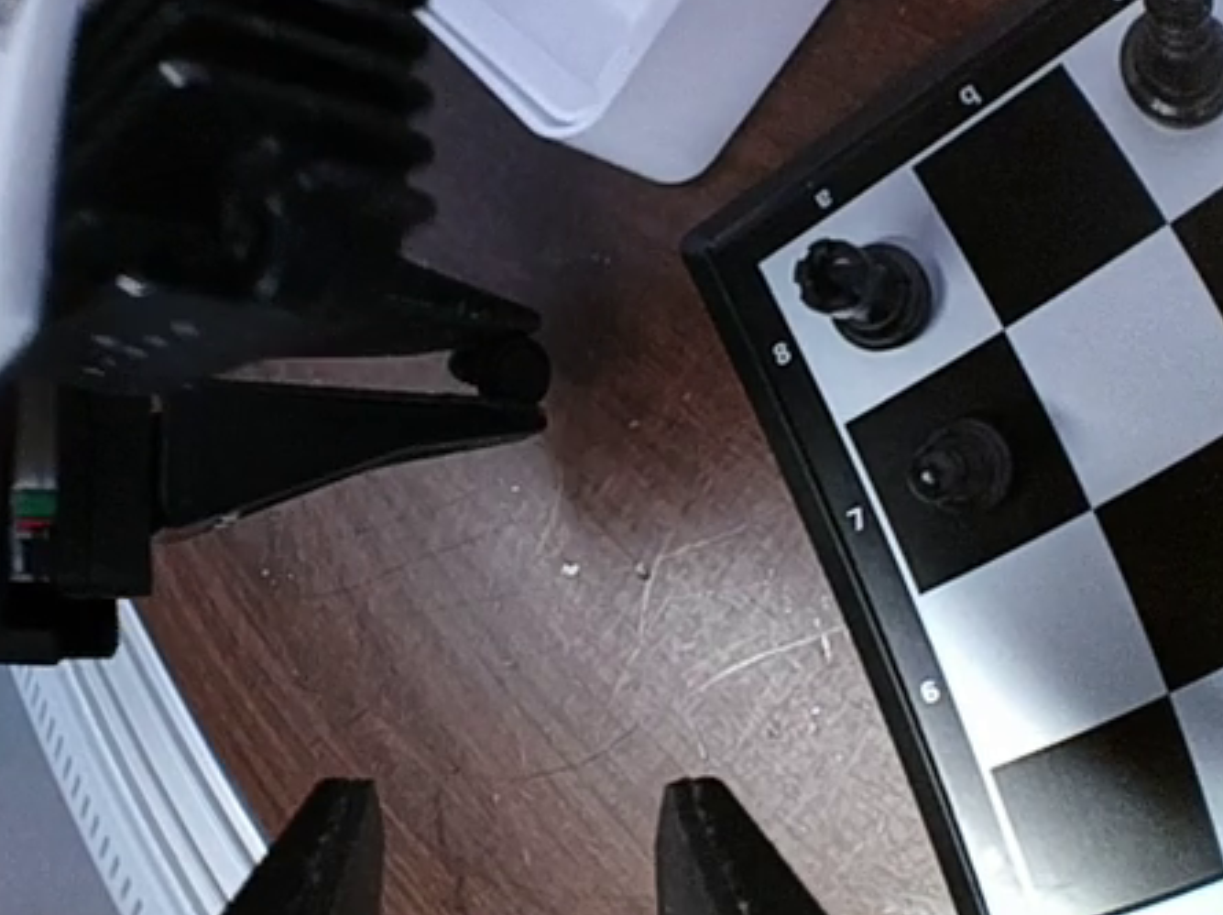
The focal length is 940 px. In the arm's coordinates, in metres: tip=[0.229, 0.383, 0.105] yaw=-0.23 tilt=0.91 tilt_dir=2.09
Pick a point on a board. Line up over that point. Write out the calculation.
Board: at (1114, 658)
Spot straight below the gripper: (839, 688)
Gap right in the picture ≈ 0.053 m
Gap up in the picture ≈ 0.007 m
Picture right, in the arm's axes = (cos(yaw), sin(yaw)) = (cos(-0.23), sin(-0.23)) = (0.974, -0.228)
Picture up, in the arm's axes = (-sin(yaw), cos(yaw)) = (0.228, 0.974)
Move = gap right × picture right + gap up × picture up = 0.053 × (0.974, -0.228) + 0.007 × (0.228, 0.974) = (0.053, -0.005) m
Goal = tip + move = (0.229, 0.383) + (0.053, -0.005) = (0.282, 0.378) m
Distance to move = √(0.053² + (-0.005)²) = 0.053 m
Lined up to begin with (within 0.02 m)? 0.053 ≥ 0.02, so no
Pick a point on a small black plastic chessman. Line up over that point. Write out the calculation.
Small black plastic chessman: at (878, 295)
Spot straight below the gripper: (839, 688)
Gap right in the picture ≈ 0.021 m
Gap up in the picture ≈ 0.065 m
Picture right, in the arm's axes = (cos(yaw), sin(yaw)) = (cos(-0.23), sin(-0.23)) = (0.974, -0.228)
Picture up, in the arm's axes = (-sin(yaw), cos(yaw)) = (0.228, 0.974)
Move = gap right × picture right + gap up × picture up = 0.021 × (0.974, -0.228) + 0.065 × (0.228, 0.974) = (0.035, 0.059) m
Goal = tip + move = (0.229, 0.383) + (0.035, 0.059) = (0.264, 0.442) m
Distance to move = √(0.035² + 0.059²) = 0.069 m
Lined up to begin with (within 0.02 m)? 0.069 ≥ 0.02, so no
